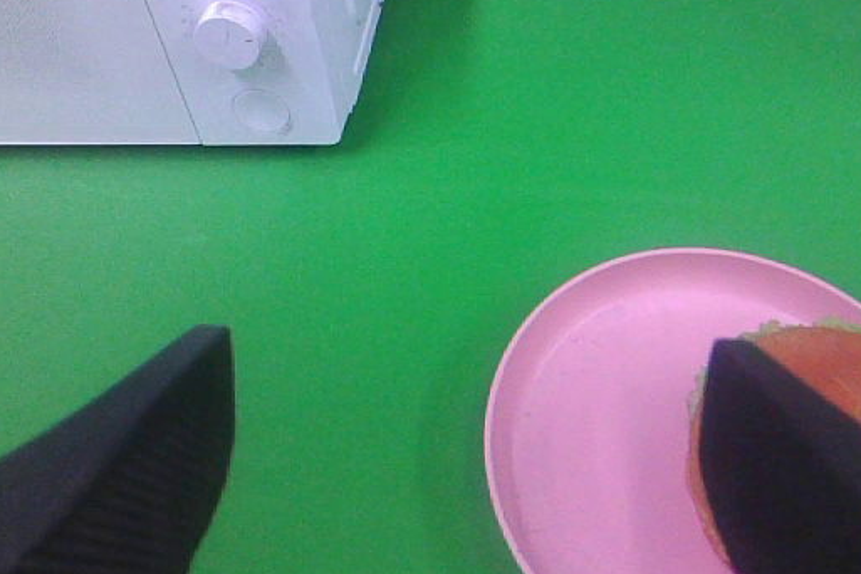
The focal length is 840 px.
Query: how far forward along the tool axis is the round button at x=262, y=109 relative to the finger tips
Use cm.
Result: approx. 40.4 cm
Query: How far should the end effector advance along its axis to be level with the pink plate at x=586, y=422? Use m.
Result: approx. 0.229 m
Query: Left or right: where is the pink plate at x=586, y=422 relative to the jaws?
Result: right
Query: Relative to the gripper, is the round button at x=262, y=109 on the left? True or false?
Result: true
